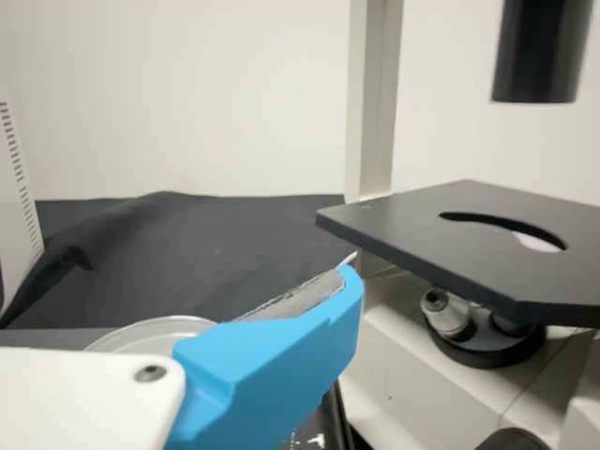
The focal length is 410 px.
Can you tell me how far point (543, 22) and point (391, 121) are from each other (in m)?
0.154

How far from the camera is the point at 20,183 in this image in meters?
0.590

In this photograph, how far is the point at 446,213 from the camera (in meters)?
0.313

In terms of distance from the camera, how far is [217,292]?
0.608m

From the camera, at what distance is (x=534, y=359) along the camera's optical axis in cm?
26.9

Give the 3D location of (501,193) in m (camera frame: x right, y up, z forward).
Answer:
(0.175, 0.027, 0.359)

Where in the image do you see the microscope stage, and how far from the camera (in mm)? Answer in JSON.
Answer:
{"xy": [423, 235], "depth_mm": 263}

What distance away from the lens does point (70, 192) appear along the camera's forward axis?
3.545 ft

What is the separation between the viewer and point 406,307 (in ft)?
1.133

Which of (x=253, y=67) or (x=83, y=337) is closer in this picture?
(x=83, y=337)

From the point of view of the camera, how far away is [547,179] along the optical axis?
0.919 m

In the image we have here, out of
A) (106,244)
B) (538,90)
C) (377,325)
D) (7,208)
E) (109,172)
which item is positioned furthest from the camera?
(109,172)

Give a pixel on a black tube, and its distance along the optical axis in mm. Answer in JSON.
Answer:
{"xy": [540, 52], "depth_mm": 224}

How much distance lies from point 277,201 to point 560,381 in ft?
2.717

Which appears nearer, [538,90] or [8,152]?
[538,90]

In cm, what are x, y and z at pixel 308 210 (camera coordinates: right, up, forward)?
(1.9, 3.2, 94.7)

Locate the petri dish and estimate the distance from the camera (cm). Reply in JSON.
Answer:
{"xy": [142, 333], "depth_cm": 26.8}

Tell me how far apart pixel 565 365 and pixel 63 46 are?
110.2 cm

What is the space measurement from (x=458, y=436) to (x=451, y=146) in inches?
30.91

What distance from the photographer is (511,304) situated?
0.617ft
